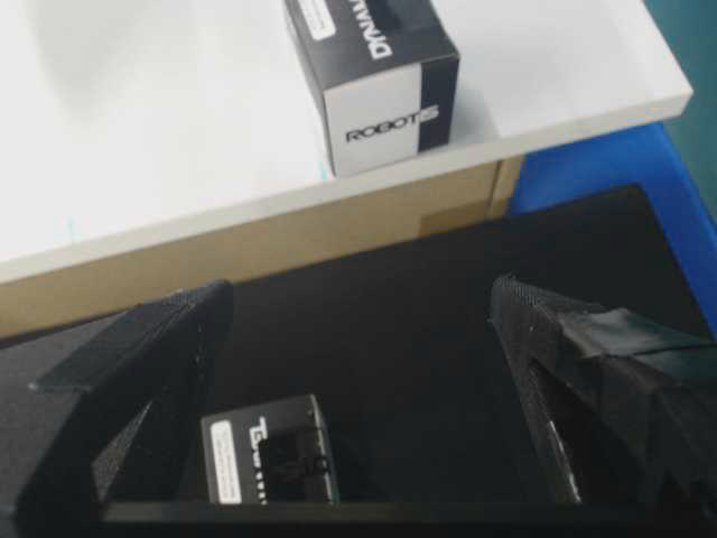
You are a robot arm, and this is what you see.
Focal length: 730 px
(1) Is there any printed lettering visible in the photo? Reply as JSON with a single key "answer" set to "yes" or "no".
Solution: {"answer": "yes"}
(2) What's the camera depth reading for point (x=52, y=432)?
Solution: Its depth is about 7.7 centimetres.
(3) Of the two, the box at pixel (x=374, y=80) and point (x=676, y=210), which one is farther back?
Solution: Point (x=676, y=210) is deeper.
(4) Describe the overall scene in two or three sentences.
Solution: Two dark gripper fingers reach in from the left and right sides of the view, above a black surface. A small printed box sits low in the view between them, and another printed box rests on a white board or shelf near the top. Something bright blue is visible at the right, beside the black surface.
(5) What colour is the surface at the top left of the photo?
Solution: White
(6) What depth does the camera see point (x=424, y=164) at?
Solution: Maybe 29.3 centimetres.
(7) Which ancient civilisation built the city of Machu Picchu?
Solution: The Inca
